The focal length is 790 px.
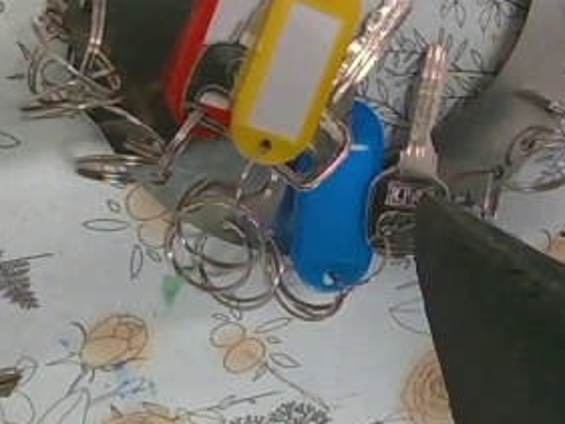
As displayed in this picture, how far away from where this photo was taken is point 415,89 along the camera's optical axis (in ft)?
0.66

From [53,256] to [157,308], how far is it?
3.4cm

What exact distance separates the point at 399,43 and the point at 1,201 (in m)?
0.10

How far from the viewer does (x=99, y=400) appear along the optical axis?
0.734 feet

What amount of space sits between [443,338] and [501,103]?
92 mm

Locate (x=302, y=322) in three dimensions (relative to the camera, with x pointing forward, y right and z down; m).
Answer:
(0.232, 0.005, 0.031)

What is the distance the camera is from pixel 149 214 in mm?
197

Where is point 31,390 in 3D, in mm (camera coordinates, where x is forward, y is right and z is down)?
(214, -68, 48)

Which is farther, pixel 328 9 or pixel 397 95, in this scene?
pixel 397 95

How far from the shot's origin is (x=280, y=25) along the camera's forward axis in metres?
0.17

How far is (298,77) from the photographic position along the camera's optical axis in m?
0.18

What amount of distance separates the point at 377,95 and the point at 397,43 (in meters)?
0.01

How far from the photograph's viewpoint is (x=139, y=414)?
0.758 feet

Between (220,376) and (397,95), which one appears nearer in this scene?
(397,95)

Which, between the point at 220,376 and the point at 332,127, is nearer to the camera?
the point at 332,127

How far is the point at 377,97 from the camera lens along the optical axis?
20.2 centimetres

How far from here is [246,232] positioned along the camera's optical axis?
0.659 ft

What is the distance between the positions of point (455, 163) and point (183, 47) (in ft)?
0.28

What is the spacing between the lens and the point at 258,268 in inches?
8.58

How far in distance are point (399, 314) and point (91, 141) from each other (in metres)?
0.11

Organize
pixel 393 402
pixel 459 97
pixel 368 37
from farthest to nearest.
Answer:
pixel 393 402
pixel 459 97
pixel 368 37

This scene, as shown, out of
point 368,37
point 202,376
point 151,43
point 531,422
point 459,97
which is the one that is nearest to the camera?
point 531,422

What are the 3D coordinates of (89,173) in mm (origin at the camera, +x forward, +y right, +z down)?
(185, -46, -9)
